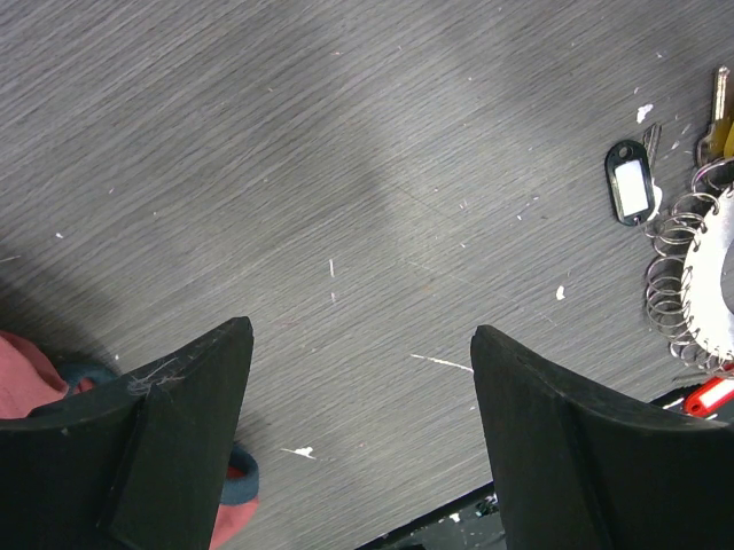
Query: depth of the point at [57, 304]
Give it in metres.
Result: 0.237 m.
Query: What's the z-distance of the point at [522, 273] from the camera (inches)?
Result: 10.3 in.
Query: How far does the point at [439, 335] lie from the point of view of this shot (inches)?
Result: 10.6 in.
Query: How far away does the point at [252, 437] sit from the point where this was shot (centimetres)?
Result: 28.2 cm.
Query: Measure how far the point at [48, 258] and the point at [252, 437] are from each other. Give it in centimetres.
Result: 15.3 cm.
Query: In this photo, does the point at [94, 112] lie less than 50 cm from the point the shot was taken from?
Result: Yes.
